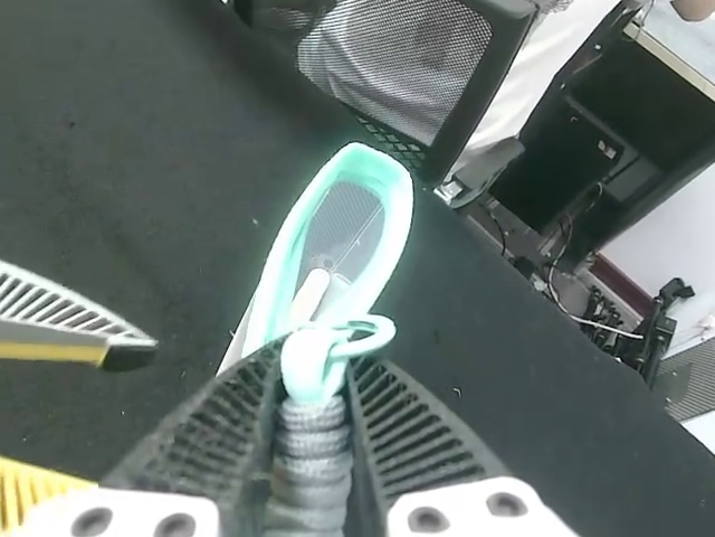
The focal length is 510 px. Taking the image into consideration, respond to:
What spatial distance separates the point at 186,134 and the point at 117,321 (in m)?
0.325

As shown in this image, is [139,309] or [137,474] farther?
[139,309]

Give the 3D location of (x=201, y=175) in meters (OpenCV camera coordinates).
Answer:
(-0.128, -0.075, 0.437)

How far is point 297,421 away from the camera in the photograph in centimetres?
10.4

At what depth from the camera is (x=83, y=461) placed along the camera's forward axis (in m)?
0.290

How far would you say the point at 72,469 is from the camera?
11.28 inches

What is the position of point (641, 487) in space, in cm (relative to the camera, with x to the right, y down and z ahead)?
(23.9, 18.4, 41.8)

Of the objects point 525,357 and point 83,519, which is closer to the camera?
point 83,519

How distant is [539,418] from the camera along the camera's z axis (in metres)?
0.420

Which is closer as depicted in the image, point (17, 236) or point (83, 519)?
point (83, 519)

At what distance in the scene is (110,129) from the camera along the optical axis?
43.1 centimetres

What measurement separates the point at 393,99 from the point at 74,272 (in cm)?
53.4

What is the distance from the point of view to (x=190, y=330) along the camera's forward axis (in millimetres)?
354

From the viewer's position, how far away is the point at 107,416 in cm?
30.7

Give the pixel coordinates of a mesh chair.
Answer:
(402, 50)

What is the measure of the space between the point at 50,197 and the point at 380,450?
1.227 feet

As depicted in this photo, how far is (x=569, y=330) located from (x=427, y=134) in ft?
1.286

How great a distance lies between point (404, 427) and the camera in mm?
94
